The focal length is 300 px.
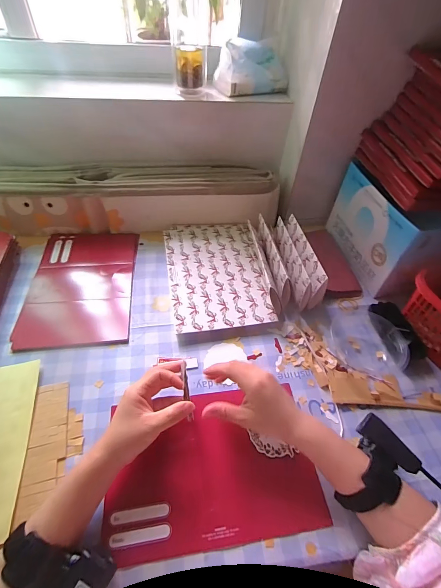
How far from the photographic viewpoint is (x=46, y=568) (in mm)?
271

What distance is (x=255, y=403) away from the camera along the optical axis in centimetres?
34.4

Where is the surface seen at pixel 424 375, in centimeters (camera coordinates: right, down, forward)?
(32.2, 12.8, 47.7)

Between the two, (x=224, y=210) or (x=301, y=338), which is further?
(x=224, y=210)

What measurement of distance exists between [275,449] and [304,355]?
15.4 centimetres

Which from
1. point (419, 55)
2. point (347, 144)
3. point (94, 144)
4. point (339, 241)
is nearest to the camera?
point (419, 55)

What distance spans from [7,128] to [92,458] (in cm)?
67.4

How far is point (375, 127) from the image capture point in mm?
546

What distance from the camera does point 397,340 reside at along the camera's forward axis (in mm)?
484

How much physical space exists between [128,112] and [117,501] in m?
0.83

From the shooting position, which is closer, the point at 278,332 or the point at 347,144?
the point at 278,332

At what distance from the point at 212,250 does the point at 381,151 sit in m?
0.35

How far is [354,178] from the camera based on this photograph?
581 mm

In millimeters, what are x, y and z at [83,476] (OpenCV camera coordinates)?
(-139, 185, 306)

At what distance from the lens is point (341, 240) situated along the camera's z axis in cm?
66.1

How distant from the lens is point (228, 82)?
22.95 inches

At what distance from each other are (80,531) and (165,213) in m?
0.54

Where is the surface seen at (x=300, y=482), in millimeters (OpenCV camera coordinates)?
(99, 234, 375)

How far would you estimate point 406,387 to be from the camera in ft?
1.51

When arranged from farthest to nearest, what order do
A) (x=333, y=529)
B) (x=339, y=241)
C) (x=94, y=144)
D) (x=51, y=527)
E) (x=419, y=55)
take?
(x=94, y=144)
(x=339, y=241)
(x=419, y=55)
(x=333, y=529)
(x=51, y=527)

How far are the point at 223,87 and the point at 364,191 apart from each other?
1.128ft

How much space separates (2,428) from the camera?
1.282ft
